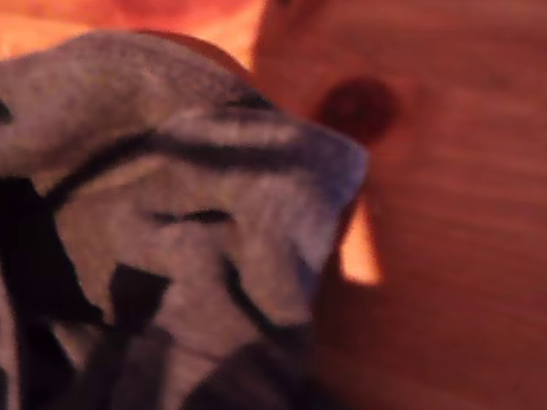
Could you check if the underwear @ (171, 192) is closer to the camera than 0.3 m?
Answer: yep
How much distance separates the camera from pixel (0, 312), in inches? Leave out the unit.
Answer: 5.6
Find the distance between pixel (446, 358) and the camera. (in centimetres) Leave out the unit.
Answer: 12.7
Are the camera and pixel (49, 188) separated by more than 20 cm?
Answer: nope
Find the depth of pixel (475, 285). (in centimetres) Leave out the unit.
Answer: 12.4
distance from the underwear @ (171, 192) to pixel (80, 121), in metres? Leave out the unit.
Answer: 0.022
